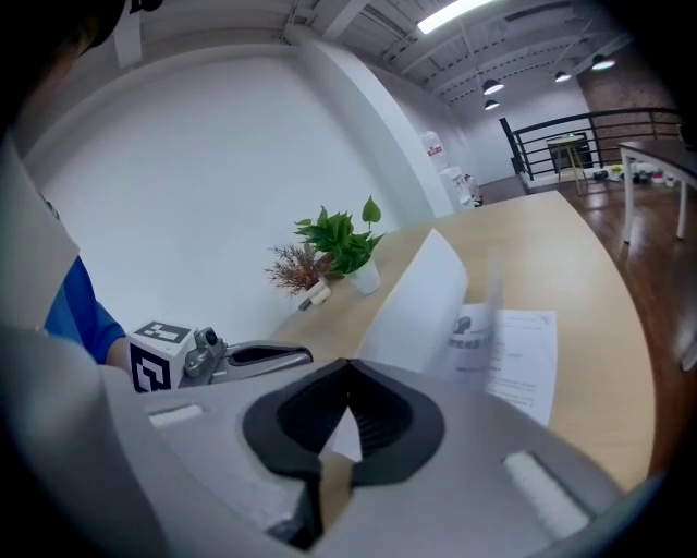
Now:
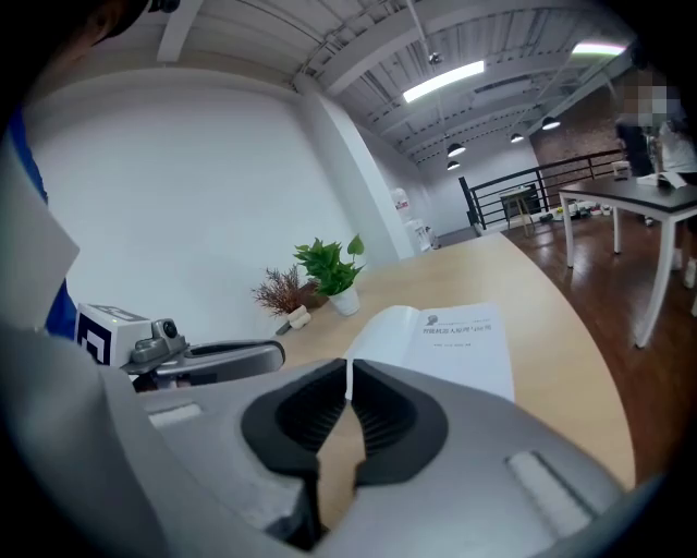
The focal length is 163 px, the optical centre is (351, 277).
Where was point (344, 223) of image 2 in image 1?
[367, 176]
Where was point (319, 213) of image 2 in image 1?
[336, 170]
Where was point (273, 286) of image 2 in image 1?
[287, 263]
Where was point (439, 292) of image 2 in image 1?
[478, 275]
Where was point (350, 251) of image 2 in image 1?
[364, 218]
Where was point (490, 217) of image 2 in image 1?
[538, 166]
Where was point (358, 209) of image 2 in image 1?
[383, 160]
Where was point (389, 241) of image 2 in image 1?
[421, 195]
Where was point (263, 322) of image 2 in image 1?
[282, 301]
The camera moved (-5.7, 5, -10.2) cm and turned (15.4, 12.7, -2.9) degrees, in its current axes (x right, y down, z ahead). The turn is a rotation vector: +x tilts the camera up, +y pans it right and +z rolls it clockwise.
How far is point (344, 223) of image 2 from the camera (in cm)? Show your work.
Match in image 1: (367, 176)
Lens distortion: too large to triangulate
Depth by eye ≈ 139.6 cm
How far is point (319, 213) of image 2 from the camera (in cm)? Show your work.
Match in image 1: (336, 170)
Lens distortion: too large to triangulate
Depth by eye ≈ 118.0 cm
